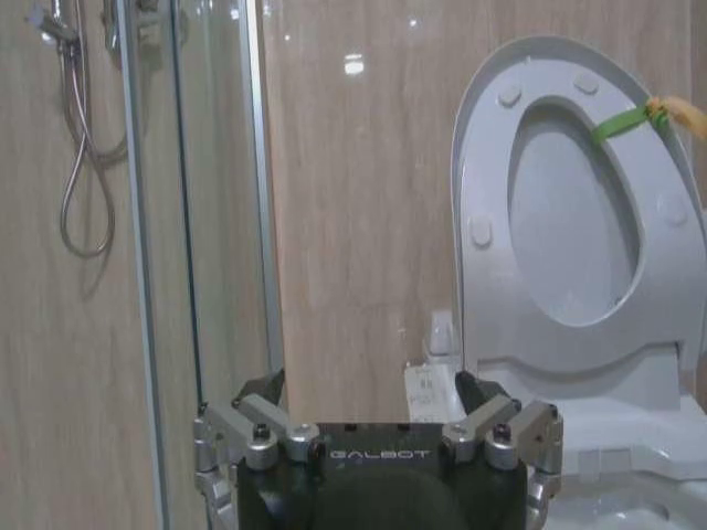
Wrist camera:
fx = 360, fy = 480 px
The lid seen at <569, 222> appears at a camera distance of 25.2 inches.
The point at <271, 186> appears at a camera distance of 37.5 inches.
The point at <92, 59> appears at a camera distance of 37.7 inches.
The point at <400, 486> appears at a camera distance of 4.5 inches.
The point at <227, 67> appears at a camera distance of 30.3 inches.
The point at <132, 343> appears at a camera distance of 38.4 inches.
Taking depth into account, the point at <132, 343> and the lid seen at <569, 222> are 42.3 inches apart.
